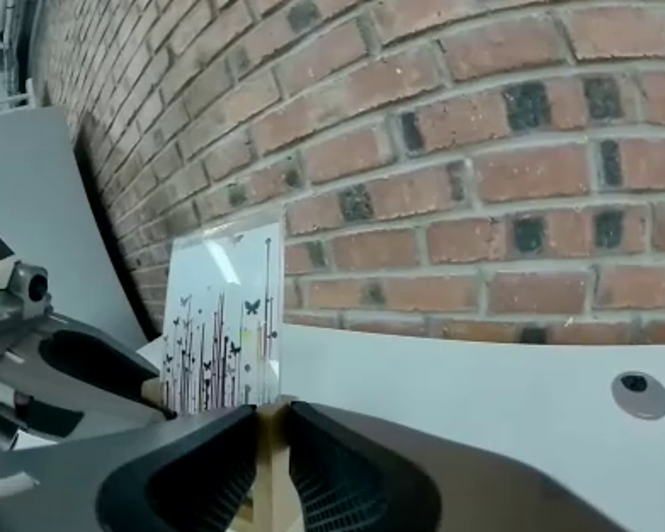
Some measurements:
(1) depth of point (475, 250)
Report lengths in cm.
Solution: I'd estimate 26.3 cm.
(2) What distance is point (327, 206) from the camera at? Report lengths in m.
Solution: The depth is 0.322 m.
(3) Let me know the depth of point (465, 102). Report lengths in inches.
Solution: Approximately 8.6 in.
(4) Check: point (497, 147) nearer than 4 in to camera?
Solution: no
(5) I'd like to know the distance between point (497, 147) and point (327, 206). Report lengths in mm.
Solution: Best guess: 195 mm.
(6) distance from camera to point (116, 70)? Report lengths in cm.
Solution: The camera is 40.0 cm from point (116, 70).
